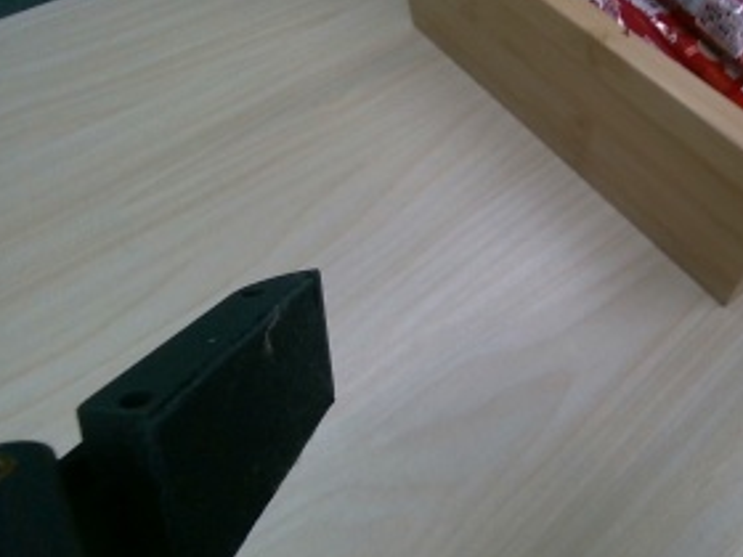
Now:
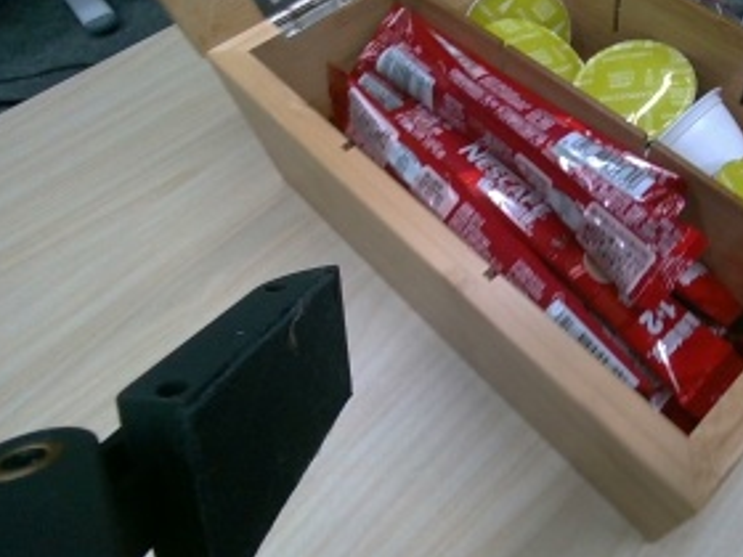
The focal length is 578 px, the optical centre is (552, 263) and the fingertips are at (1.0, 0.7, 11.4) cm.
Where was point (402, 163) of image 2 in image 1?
out of view
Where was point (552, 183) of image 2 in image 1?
out of view
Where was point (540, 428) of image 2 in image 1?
[631, 212]
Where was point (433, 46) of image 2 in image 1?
out of view
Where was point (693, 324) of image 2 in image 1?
out of view
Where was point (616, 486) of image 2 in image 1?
[702, 238]
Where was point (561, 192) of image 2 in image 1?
out of view
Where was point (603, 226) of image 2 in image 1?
[722, 3]
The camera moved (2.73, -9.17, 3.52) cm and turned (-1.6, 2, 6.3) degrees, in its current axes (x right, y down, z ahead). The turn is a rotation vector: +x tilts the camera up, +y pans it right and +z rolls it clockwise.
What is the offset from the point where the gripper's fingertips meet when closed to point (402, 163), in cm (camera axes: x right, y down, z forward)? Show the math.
In image 1: out of view, so can't triangulate
Estimated depth ≈ 18.7 cm
Right of the camera = (x − centre x) × depth ÷ focal length = (402 − 552) × 18.7 ÷ 578 = -4.9 cm
Down from the camera = (y − centre y) × depth ÷ focal length = (163 − 263) × 18.7 ÷ 578 = -3.2 cm
From the fingertips = (right, down, depth) − fingertips = (-4.9, -3.2, 18.7) − (1.0, 0.7, 11.4) = (-5.9, -3.9, 7.3) cm
If I closed now, would that point be between the fingertips? no
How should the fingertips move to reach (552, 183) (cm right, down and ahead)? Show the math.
In image 1: out of view, so can't triangulate
Estimated depth ≈ 17.5 cm
Right of the camera = (x − centre x) × depth ÷ focal length = (552 − 552) × 17.5 ÷ 578 = 0.0 cm
Down from the camera = (y − centre y) × depth ÷ focal length = (183 − 263) × 17.5 ÷ 578 = -2.4 cm
From the fingertips = (right, down, depth) − fingertips = (0.0, -2.4, 17.5) − (1.0, 0.7, 11.4) = (-1.0, -3.1, 6.1) cm
If I closed now, would that point be between the fingertips? no
